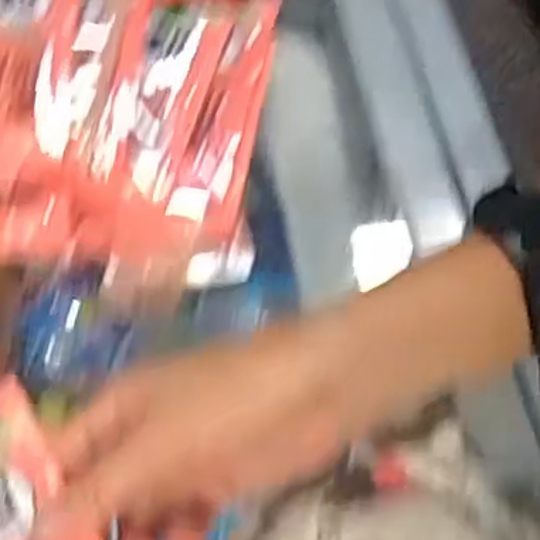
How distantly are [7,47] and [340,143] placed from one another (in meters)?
0.18

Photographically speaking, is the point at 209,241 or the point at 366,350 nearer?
the point at 366,350

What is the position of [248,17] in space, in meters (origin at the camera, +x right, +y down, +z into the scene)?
(-0.011, -0.137, 0.504)

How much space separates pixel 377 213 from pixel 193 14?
14.9 cm

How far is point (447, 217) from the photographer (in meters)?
0.53

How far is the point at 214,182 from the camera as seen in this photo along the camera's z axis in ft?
1.50

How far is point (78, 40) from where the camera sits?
45.9 centimetres

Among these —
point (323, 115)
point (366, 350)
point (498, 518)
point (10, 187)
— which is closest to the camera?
point (366, 350)

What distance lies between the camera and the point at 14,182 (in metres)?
0.43

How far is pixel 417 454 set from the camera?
1.208 feet

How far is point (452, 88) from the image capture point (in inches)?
19.90

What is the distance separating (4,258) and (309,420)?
17.7 cm

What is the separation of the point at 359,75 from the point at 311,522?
0.26 m

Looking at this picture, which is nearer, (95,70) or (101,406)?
(101,406)

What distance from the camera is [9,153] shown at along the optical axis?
0.43m

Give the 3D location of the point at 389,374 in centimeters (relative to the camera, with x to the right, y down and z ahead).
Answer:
(4.4, 3.9, 33.9)

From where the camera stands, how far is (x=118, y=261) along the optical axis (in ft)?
1.45

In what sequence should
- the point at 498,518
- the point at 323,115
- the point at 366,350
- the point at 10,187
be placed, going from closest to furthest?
the point at 366,350 < the point at 498,518 < the point at 10,187 < the point at 323,115

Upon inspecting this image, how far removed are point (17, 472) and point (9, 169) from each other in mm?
144

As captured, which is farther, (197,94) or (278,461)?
(197,94)

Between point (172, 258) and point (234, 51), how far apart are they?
0.12 m

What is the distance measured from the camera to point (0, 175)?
0.42m

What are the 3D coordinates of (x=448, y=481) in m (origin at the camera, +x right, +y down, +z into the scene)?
(0.070, 0.082, 0.358)
